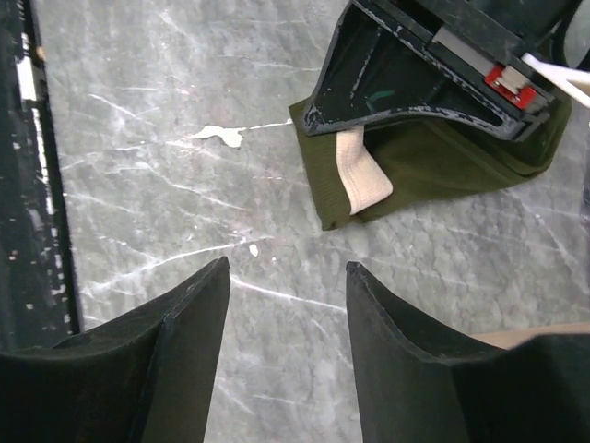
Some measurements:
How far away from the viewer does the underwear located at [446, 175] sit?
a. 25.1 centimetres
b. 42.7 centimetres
a

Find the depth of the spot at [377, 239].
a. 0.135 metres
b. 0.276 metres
b

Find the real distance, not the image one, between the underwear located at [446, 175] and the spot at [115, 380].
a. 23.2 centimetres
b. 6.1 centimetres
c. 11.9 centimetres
a

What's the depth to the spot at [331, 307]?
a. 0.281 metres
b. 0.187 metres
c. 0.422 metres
a

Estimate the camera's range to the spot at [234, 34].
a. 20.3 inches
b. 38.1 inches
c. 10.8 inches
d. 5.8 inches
c

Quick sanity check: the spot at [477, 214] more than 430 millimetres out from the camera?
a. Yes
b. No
b

